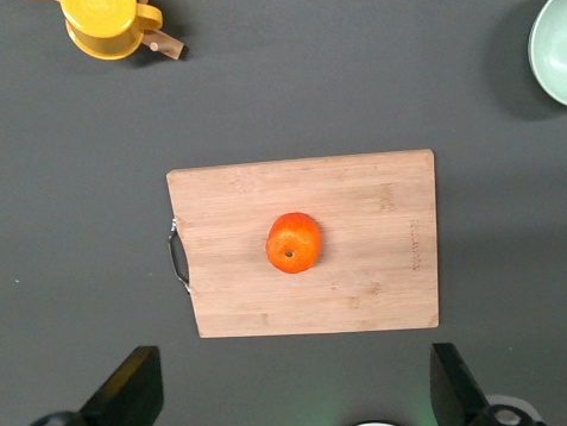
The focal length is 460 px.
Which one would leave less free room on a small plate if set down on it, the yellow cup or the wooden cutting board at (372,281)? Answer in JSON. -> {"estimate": "the wooden cutting board"}
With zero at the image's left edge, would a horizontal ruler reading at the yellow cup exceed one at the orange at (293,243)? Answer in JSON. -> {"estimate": "no"}
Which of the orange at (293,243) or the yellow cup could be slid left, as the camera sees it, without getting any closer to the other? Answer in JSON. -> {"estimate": "the yellow cup"}
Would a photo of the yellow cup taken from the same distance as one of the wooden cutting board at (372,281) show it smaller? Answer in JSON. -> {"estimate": "yes"}
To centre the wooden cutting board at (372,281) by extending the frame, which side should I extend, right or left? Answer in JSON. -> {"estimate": "right"}
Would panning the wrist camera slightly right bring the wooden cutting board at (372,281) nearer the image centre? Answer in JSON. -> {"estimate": "yes"}
